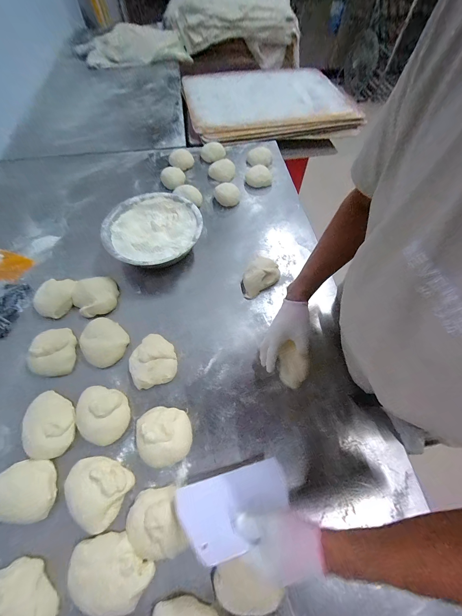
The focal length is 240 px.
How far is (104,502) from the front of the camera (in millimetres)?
434

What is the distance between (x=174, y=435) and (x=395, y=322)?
449 millimetres

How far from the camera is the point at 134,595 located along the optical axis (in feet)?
1.265

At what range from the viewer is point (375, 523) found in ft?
1.464

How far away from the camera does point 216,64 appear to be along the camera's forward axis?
5.815ft

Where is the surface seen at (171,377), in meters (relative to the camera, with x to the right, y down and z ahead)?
(-0.141, 0.163, 0.558)

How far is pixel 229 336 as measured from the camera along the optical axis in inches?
24.56

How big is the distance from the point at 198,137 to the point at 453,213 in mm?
1152

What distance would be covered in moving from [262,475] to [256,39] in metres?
2.770

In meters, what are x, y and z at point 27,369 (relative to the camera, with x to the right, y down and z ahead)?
(-0.508, 0.153, 0.590)

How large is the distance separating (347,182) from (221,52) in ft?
4.521

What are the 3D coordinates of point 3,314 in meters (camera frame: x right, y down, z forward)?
(-0.617, 0.018, 0.643)

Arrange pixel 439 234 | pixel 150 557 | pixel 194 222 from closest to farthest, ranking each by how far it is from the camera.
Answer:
pixel 439 234
pixel 150 557
pixel 194 222

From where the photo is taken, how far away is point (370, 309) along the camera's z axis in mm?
329

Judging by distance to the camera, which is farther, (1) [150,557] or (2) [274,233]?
(2) [274,233]

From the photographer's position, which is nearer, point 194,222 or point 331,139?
point 194,222

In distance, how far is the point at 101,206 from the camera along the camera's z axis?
0.957 meters

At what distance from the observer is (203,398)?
0.553 metres

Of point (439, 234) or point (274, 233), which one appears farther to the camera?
point (274, 233)

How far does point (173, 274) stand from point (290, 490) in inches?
23.81

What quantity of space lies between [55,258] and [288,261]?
756 millimetres

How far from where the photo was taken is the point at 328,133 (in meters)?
1.143

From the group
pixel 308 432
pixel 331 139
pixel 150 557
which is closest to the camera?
pixel 150 557
